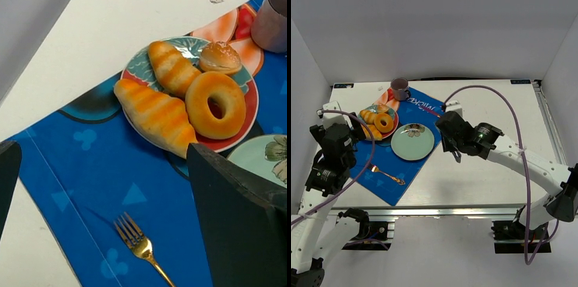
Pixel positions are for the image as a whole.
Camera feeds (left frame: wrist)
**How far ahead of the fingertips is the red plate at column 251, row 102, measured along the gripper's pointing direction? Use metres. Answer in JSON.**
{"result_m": 0.231}

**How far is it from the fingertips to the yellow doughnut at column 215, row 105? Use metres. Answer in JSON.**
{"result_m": 0.327}

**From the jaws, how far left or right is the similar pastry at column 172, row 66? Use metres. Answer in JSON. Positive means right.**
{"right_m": 0.095}

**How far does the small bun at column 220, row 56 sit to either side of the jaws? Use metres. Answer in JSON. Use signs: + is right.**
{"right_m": 0.162}

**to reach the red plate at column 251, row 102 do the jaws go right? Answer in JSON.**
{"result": true}

